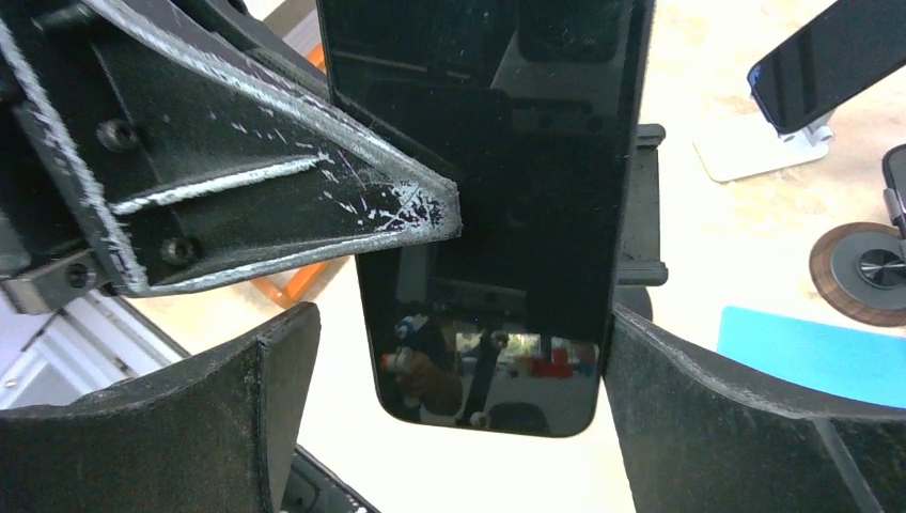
> Distance the end effector must still advance to draw level with the blue sheet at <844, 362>?
8.6 cm.
> Which way is the blue sheet, left or right of the gripper jaws?
Right.
> how far to the white stand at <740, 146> from the fingertips
43.2 cm.
> Lateral shift needed to align the end effector with the black phone at <844, 50>?
Right 29.8 cm.
> Given the gripper's current pointing direction, how far ahead of the fingertips is the black phone at <844, 50>?
26.8 cm.
